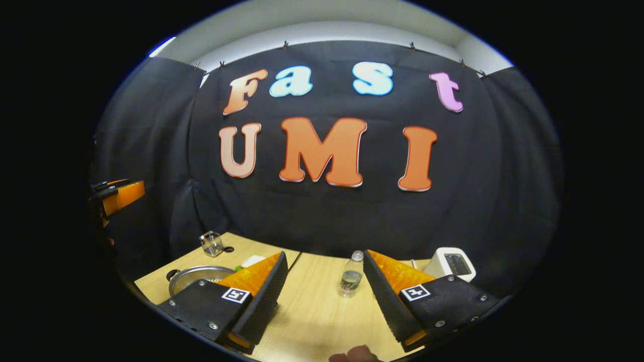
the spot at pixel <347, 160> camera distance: 51.8 centimetres
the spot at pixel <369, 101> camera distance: 46.4 centimetres
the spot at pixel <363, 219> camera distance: 55.8 centimetres
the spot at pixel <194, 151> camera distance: 60.4 centimetres
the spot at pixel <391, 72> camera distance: 40.9 centimetres
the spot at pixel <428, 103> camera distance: 41.8 centimetres
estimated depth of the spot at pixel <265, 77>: 50.3 centimetres
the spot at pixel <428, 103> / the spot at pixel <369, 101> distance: 22.9 centimetres
